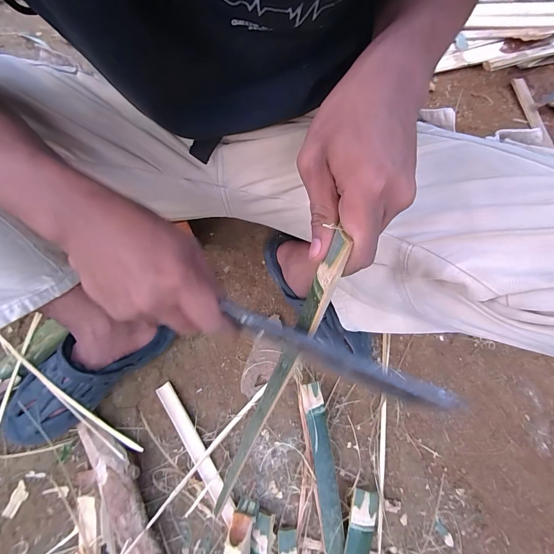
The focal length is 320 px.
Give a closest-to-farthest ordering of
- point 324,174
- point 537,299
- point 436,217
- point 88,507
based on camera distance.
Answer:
point 324,174
point 537,299
point 436,217
point 88,507

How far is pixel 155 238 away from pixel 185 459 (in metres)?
0.446

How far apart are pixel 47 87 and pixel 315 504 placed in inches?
25.92

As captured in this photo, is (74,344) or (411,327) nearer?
(411,327)

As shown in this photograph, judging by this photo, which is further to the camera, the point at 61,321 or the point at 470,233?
the point at 61,321

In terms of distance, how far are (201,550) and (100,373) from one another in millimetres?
302

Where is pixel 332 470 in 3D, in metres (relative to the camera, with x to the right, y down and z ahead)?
(0.085, 0.293, 0.492)

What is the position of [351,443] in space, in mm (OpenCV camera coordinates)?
(121, 269, 522)

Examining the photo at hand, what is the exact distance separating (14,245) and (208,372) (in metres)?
0.331

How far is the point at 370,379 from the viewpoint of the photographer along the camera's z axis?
0.205m

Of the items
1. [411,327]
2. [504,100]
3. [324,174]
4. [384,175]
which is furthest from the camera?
[504,100]

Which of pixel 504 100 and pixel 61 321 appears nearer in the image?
pixel 61 321

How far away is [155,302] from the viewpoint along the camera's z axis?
0.214m

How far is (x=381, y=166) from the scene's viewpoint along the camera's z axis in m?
0.171

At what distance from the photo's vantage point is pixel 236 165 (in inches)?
14.05

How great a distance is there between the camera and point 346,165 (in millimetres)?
175

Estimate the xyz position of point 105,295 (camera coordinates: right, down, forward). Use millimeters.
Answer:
(-123, 13, 230)

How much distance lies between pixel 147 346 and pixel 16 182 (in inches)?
13.76

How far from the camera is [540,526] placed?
496 millimetres

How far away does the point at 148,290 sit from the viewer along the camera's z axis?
0.213m

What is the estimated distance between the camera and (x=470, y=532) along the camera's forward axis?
492 millimetres

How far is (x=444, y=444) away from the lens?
523 mm

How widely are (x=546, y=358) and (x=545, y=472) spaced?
0.611 feet
